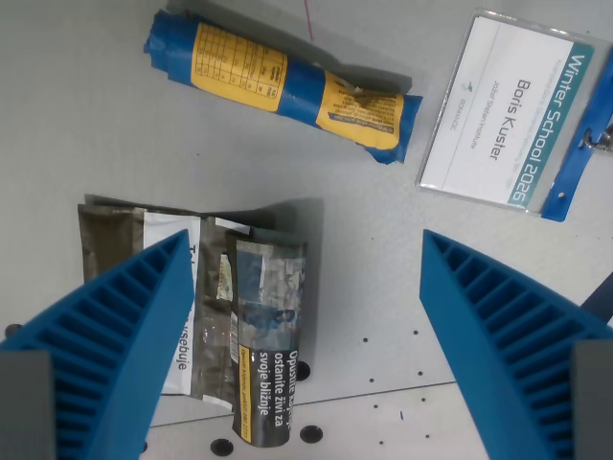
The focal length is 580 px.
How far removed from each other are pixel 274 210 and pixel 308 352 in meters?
0.113

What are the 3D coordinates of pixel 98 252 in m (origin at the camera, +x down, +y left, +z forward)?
(0.011, 0.136, 0.374)

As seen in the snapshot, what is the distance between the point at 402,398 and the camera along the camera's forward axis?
43.7 cm

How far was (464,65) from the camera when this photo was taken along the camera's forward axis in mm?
336

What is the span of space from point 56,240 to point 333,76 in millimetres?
207

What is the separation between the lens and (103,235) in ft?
1.218

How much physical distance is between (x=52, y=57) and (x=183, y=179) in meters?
0.099

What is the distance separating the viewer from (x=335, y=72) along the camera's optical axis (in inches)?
13.27

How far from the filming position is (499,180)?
0.365 m

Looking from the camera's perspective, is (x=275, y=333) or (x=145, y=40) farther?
(x=275, y=333)

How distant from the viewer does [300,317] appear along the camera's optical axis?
0.373 metres

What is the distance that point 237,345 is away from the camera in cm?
38.5

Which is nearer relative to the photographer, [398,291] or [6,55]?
[6,55]

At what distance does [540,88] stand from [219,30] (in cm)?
18.7

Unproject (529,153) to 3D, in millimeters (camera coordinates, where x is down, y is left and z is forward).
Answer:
(-51, -135, 358)

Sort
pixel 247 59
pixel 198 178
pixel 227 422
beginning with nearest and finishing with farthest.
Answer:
pixel 247 59 < pixel 198 178 < pixel 227 422

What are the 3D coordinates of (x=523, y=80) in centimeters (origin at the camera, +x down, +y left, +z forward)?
(-9.0, -12.4, 34.0)

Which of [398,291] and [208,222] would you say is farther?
[398,291]

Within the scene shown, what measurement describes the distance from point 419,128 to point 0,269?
0.937ft

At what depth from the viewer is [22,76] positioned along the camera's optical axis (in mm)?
334

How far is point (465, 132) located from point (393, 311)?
13.2 centimetres

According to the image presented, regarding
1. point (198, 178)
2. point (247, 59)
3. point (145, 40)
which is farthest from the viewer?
point (198, 178)

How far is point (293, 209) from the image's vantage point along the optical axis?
0.372 metres
